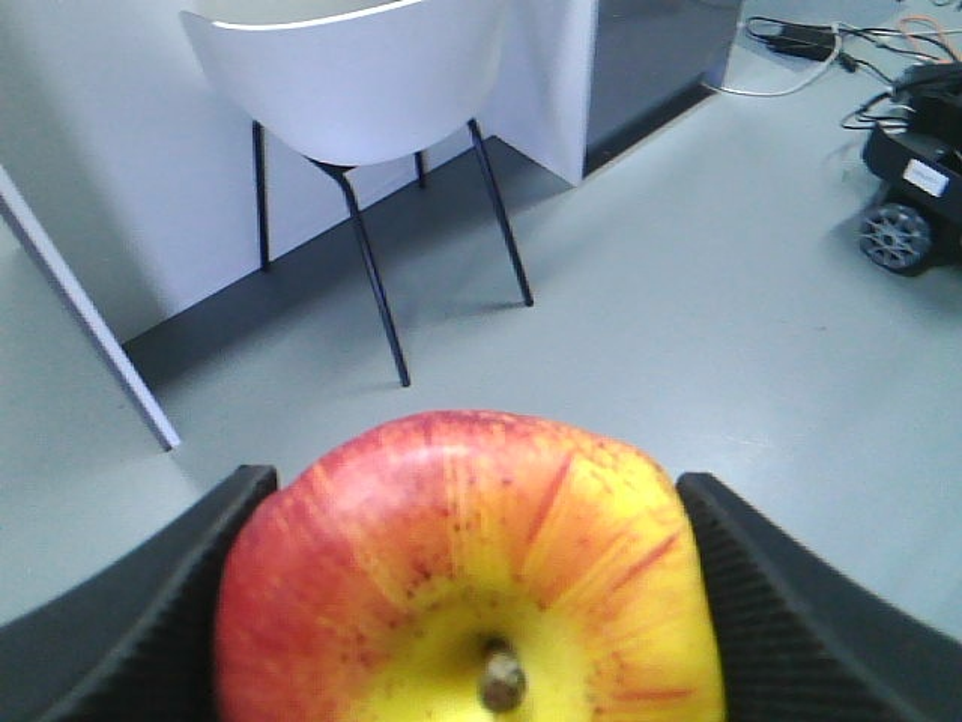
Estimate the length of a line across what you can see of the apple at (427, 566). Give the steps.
Real size ≈ 6.1 cm
Endpoints: (226, 566), (698, 566)
Size in the image = 698 - 226 = 472 px
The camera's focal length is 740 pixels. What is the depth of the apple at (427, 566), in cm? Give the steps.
Depth = focal length * real size / size in the image = 740 * 6.1 / 472 = 9.6 cm
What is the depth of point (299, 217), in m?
1.737
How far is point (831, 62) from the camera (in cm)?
226.3
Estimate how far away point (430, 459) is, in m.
0.098
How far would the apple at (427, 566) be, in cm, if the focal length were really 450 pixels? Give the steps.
Depth = focal length * real size / size in the image = 450 * 6.1 / 472 = 5.8 cm
